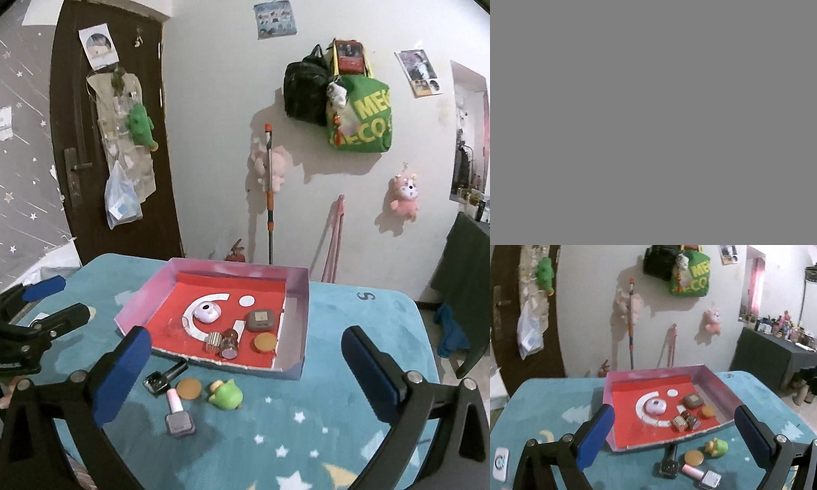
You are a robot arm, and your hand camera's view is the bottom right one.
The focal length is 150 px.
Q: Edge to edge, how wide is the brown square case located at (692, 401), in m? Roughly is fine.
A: 0.05 metres.
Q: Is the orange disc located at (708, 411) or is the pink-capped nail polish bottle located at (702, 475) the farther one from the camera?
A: The orange disc.
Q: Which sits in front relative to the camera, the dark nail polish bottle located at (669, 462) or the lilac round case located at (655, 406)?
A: The dark nail polish bottle.
